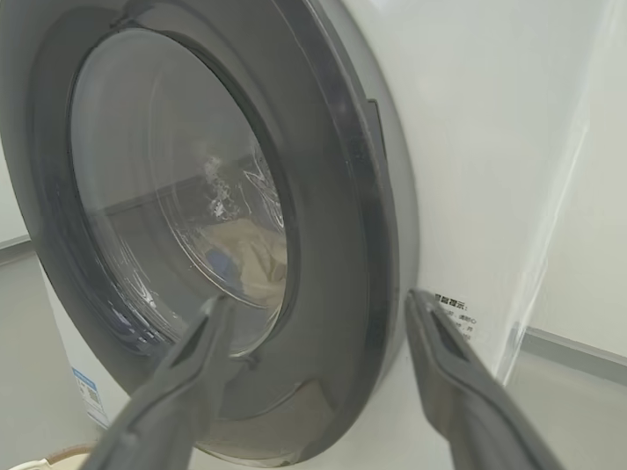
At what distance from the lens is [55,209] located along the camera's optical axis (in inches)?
18.31

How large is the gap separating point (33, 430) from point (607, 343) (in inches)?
41.48

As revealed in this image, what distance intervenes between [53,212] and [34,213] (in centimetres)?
2.3

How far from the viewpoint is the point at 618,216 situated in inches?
29.48

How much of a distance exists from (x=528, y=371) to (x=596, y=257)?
0.30 meters

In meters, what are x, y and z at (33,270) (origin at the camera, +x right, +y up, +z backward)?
(-0.762, -0.097, -1.191)

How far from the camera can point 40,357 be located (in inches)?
35.00

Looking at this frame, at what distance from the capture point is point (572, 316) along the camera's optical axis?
0.84m

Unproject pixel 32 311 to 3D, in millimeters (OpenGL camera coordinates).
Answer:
(-667, -182, -1032)

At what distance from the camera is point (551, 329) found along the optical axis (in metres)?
0.87

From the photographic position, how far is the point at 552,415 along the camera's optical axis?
82.4 cm

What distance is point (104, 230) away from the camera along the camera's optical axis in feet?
1.56

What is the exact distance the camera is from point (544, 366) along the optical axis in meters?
0.96

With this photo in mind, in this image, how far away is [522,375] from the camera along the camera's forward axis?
3.026 ft

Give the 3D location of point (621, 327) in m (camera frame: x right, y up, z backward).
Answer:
(0.581, -0.175, -0.801)

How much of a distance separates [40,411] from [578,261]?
1.01 meters
